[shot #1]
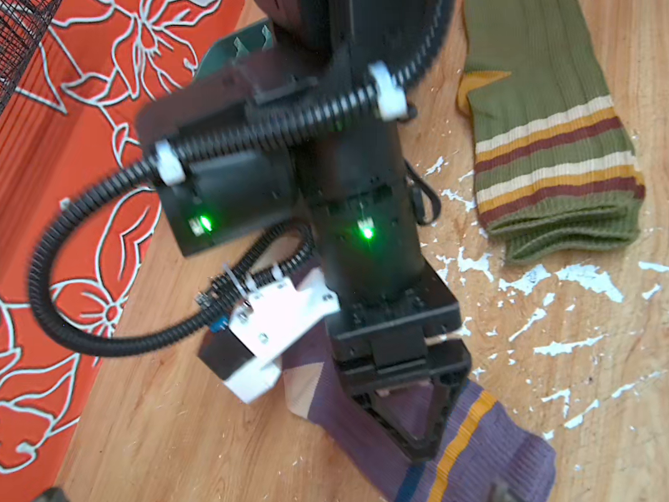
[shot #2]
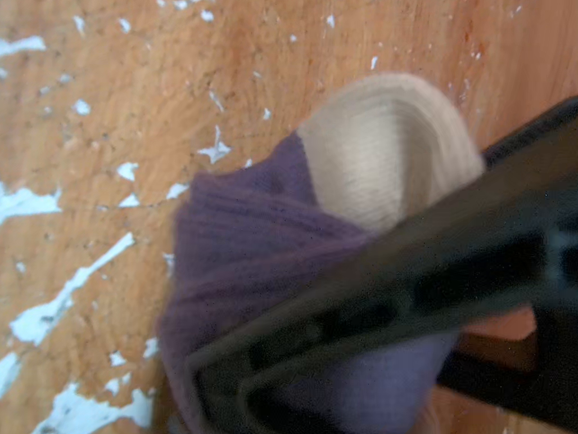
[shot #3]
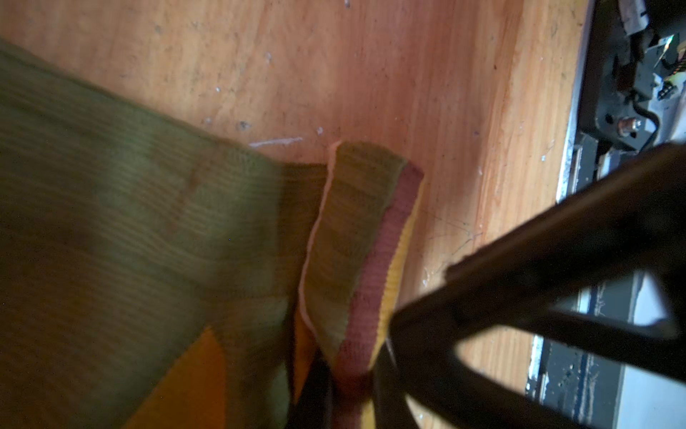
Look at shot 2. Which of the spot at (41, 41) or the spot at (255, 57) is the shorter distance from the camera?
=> The spot at (41, 41).
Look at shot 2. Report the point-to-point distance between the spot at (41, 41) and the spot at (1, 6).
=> 0.8 centimeters.
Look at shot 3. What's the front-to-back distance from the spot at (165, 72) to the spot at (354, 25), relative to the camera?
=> 2.2 centimeters.
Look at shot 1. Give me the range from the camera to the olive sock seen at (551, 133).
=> 35.1 centimeters.
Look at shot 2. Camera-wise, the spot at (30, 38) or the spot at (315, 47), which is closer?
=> The spot at (30, 38).
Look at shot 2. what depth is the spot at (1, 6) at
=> 7.5 centimeters.
